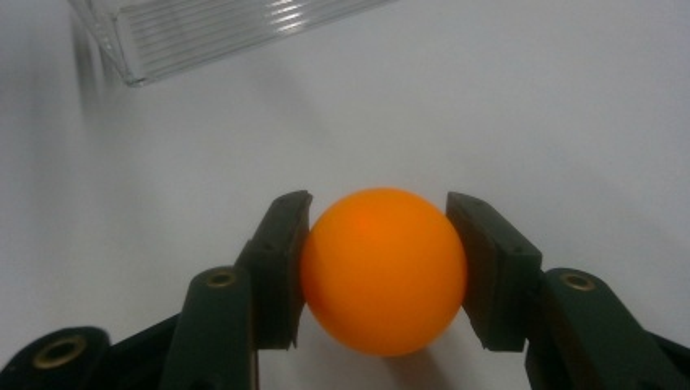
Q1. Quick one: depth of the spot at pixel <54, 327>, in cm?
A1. 13.0 centimetres

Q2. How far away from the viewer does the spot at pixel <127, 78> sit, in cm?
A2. 20.2 centimetres

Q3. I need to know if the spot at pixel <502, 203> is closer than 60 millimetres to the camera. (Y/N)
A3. N

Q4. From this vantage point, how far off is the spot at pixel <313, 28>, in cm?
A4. 22.6 centimetres

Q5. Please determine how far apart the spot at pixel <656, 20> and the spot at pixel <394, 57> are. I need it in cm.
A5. 16.2 centimetres

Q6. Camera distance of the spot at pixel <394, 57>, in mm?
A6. 206 millimetres

